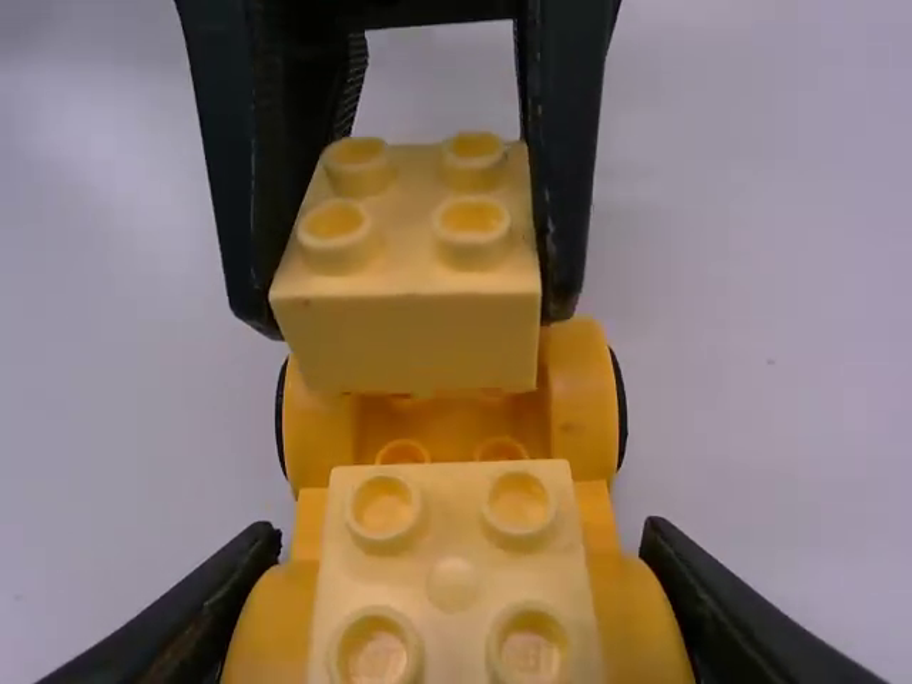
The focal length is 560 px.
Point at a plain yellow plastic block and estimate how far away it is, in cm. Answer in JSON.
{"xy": [406, 288], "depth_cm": 6.8}
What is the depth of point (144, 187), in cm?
18.6
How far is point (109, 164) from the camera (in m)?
0.196
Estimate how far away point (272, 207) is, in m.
0.070
